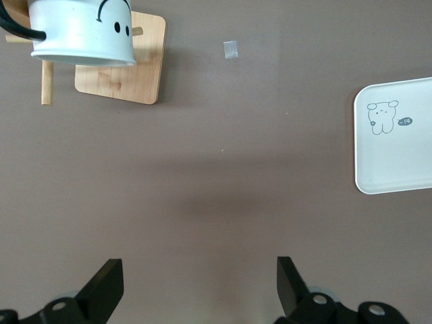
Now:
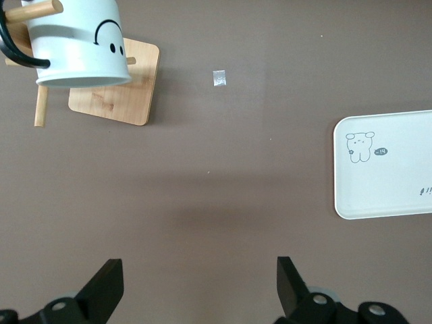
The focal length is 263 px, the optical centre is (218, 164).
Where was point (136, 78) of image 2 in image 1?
[143, 54]
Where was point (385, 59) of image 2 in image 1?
[412, 18]
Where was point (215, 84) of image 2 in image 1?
[226, 57]
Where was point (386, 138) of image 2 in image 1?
[411, 106]
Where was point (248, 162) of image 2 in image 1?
[263, 138]
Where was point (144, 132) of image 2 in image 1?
[154, 111]
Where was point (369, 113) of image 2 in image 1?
[393, 80]
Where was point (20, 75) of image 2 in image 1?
[24, 57]
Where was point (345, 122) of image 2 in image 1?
[367, 91]
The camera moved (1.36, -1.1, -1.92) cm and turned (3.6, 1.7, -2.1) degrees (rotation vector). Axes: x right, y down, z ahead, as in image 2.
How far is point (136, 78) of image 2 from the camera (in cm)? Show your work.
Match in image 1: (143, 54)
Lens distortion: small
Without the rotation = (143, 54) rotated by (-3.6, -1.7, 2.1) degrees = (140, 69)
Disparity in y = 69 - 78 = -9 px, too small to triangulate
Depth by eye: about 51.8 cm
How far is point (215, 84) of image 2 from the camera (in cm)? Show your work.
Match in image 1: (226, 57)
Lens distortion: small
Without the rotation = (226, 57) rotated by (-3.6, -1.7, 2.1) degrees = (222, 76)
Disparity in y = 76 - 84 = -8 px, too small to triangulate
Depth by eye: about 52.6 cm
